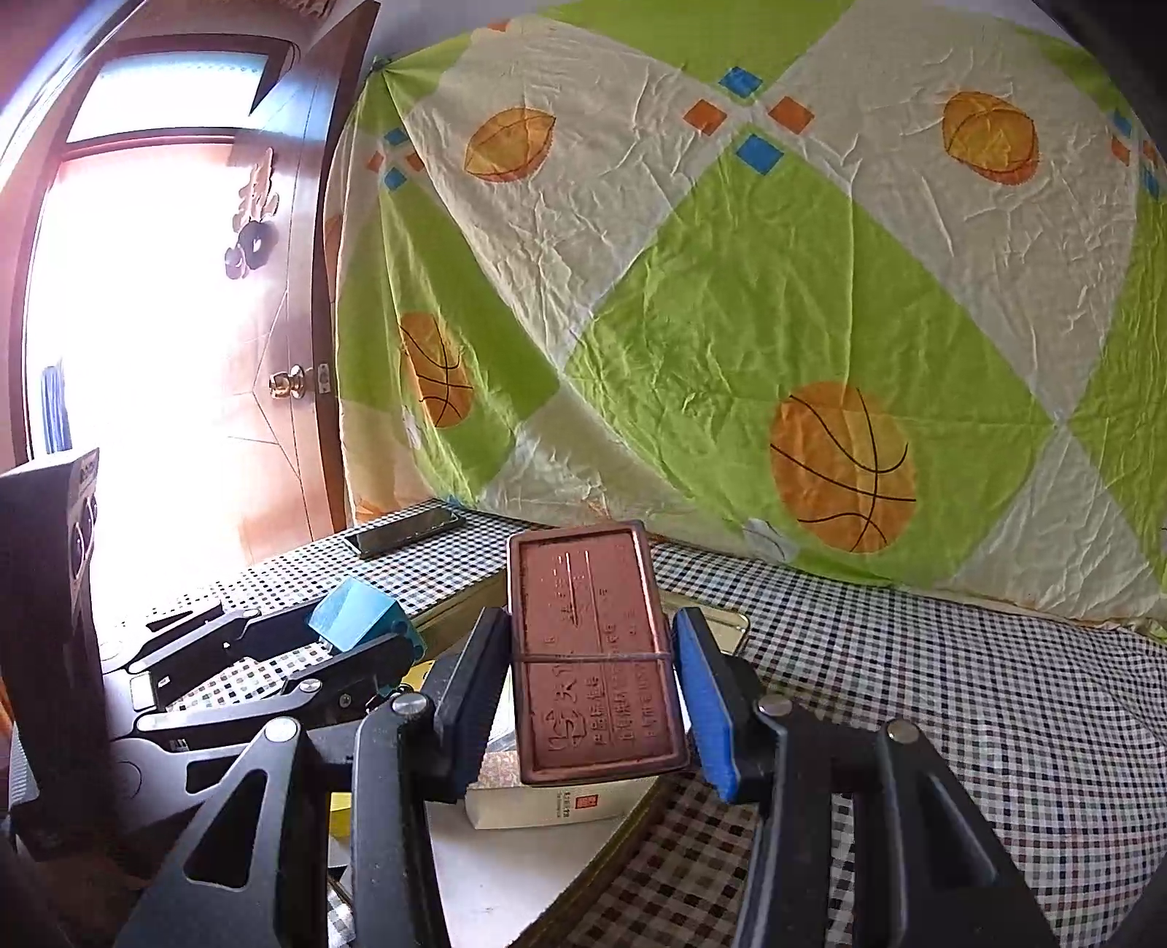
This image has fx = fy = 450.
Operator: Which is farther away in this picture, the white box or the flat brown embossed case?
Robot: The white box
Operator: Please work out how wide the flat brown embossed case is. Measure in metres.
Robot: ~0.041 m
